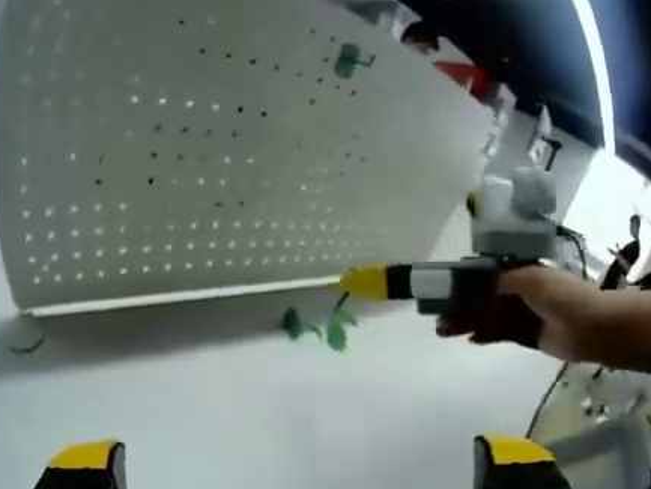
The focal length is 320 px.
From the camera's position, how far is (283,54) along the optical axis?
0.915 feet

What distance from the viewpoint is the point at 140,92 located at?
0.224m

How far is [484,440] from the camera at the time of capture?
89mm

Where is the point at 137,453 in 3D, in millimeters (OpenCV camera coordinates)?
(-150, 163, 182)

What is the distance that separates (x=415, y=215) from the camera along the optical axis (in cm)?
55.1

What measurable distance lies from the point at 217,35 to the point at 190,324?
30.7cm

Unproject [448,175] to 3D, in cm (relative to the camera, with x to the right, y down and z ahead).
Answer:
(22.3, -13.0, 54.2)

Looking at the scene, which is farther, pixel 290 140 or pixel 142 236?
pixel 290 140

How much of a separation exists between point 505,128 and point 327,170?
5.481m

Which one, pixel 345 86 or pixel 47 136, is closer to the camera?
pixel 47 136

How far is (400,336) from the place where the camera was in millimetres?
449

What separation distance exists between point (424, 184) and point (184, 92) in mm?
397

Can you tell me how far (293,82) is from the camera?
0.993ft

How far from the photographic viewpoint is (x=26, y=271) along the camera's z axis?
0.723ft

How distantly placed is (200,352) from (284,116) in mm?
264

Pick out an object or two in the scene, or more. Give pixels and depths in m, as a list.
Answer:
- small green plastic hook assembly [334,325]: 0.413 m
- smooth white table [262,452]: 0.229 m

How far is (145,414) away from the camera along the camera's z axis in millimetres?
217

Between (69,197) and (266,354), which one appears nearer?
(69,197)
